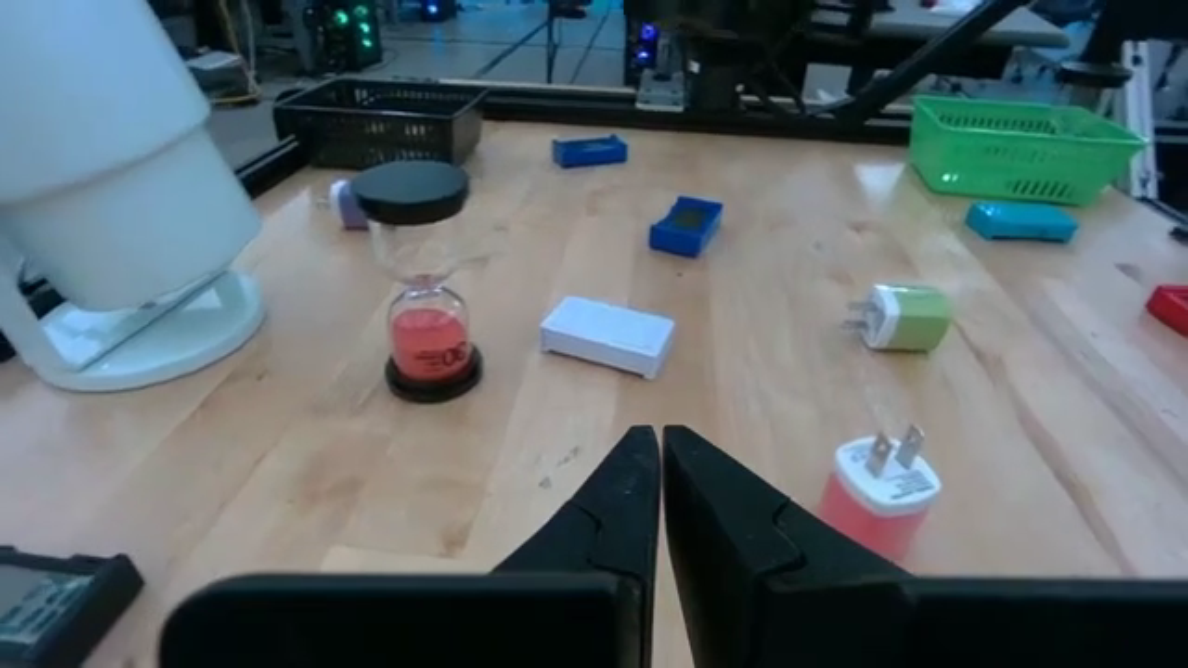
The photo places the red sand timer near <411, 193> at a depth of twenty-three centimetres.
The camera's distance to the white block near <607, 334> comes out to thirty centimetres.
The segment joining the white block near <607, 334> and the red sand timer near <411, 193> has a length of eleven centimetres.
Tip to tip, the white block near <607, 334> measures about six centimetres.
